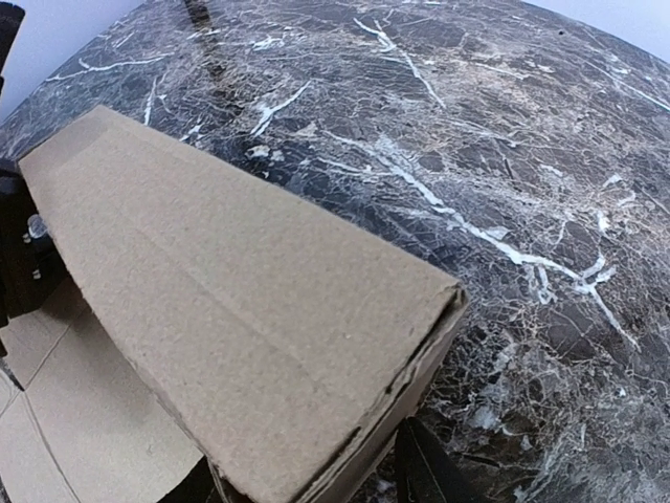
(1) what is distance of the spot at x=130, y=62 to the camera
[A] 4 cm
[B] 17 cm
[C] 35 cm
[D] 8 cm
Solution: [C] 35 cm
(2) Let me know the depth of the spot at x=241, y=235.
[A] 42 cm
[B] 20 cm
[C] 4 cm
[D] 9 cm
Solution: [D] 9 cm
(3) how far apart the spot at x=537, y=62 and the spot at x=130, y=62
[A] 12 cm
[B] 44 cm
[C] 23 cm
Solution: [B] 44 cm
